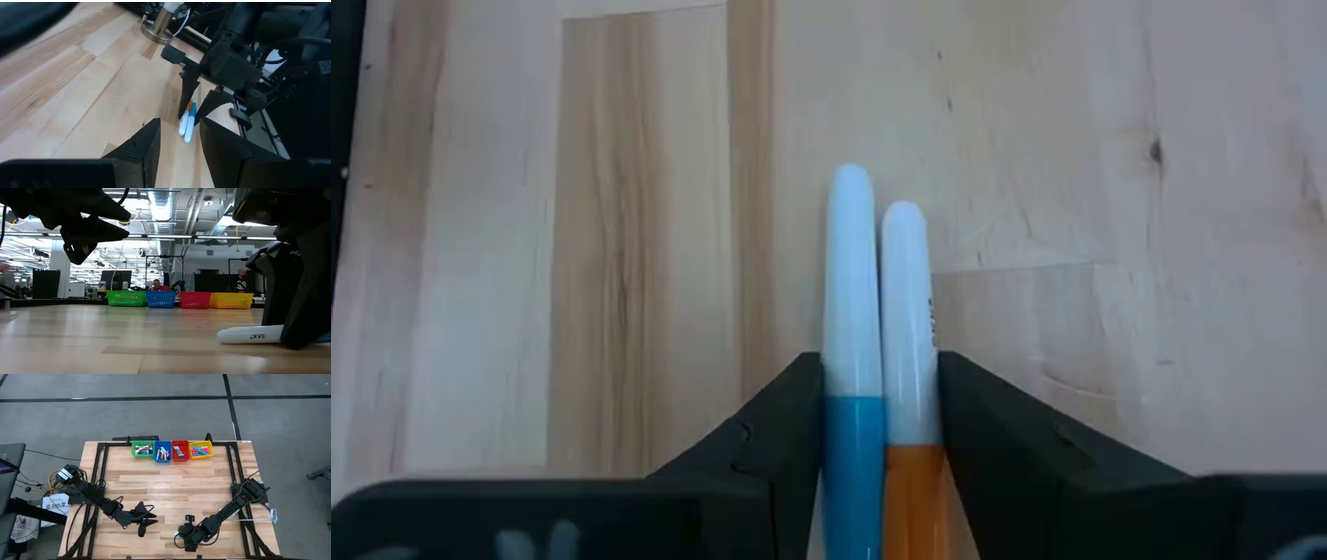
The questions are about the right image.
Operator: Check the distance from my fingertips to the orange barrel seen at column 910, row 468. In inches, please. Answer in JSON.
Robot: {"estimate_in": 0.9}
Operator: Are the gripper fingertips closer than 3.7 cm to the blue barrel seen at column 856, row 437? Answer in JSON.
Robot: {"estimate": true}
